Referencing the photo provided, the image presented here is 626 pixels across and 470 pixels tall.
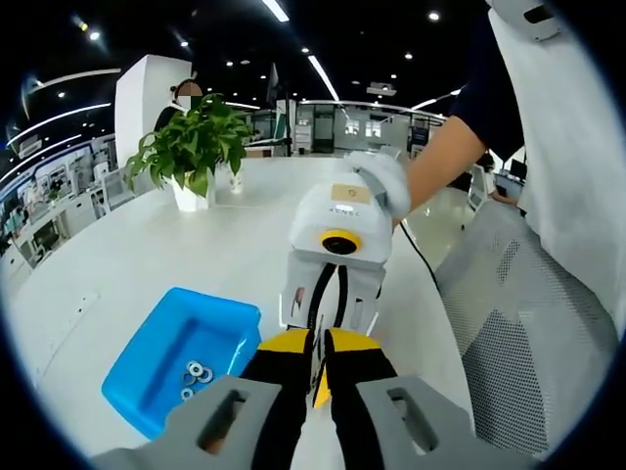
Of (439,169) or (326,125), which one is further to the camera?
(326,125)

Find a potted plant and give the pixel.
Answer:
(190, 153)

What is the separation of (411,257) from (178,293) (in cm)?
38.3

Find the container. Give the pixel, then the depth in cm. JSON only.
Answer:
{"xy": [176, 358], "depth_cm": 16.0}

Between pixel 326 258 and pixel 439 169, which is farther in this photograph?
pixel 439 169

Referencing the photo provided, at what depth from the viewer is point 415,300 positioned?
0.875 ft

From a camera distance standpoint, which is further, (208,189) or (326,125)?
(326,125)

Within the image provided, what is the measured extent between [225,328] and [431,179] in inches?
12.12

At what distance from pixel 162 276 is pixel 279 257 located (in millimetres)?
220

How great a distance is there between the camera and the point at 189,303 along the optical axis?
201 mm

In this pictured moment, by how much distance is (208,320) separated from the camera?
0.21m

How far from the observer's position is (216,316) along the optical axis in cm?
20.1

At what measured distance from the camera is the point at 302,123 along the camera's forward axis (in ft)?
16.35

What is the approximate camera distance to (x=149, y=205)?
0.61 meters

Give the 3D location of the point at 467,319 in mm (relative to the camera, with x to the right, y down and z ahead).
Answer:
(208, 117, 213)

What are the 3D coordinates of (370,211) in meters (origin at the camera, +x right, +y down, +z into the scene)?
(0.032, -0.015, 0.122)

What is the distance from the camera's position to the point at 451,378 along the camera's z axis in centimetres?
14.9

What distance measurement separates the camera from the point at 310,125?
4.99 metres

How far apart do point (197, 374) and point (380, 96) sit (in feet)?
20.37
